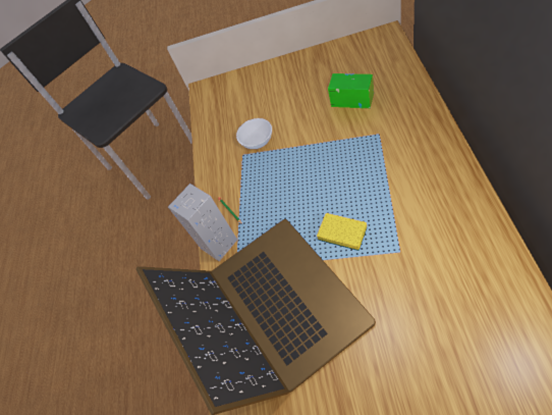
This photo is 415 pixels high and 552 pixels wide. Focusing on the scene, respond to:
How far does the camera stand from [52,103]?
6.997 feet

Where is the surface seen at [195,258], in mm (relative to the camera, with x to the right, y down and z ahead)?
(-381, 240, 2105)

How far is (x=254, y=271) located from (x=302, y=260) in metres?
0.123

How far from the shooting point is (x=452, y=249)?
1.027 m

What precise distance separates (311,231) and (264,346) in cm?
30.5

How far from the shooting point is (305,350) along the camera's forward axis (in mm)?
967

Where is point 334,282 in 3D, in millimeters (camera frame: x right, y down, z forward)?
(135, 174, 1034)

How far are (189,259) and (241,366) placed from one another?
4.118ft

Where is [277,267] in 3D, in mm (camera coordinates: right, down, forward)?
(4, 146, 1089)

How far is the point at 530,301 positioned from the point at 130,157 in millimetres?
2199

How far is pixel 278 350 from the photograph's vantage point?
3.216 feet

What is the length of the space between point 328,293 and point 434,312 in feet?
0.755

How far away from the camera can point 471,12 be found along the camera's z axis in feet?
3.555

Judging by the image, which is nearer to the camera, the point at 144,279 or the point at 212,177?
the point at 144,279

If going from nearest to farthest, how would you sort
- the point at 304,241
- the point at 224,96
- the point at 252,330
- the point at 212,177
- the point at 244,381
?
the point at 244,381 → the point at 252,330 → the point at 304,241 → the point at 212,177 → the point at 224,96

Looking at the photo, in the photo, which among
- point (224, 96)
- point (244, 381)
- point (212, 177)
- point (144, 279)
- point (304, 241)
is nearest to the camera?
point (244, 381)

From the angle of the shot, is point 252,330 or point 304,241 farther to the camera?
point 304,241

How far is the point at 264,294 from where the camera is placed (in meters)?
1.059

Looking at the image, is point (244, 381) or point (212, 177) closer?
point (244, 381)

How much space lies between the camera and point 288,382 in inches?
37.00

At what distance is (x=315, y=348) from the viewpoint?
965 millimetres

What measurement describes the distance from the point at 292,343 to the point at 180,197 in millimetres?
411

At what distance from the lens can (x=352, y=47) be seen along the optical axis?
148.0cm
